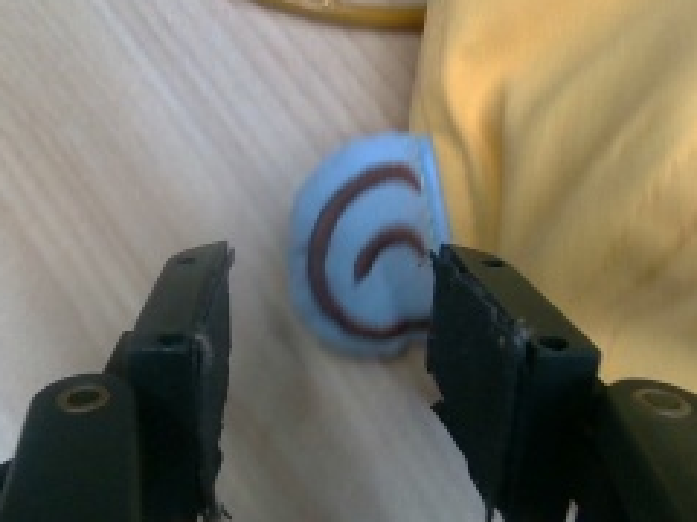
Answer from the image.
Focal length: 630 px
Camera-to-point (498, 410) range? 8.2 centimeters
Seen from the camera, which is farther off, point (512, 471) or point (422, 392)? point (422, 392)
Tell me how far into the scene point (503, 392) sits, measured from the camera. 8.1 centimeters
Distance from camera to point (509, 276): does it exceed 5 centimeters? yes
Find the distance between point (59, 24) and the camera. 13.9 centimeters
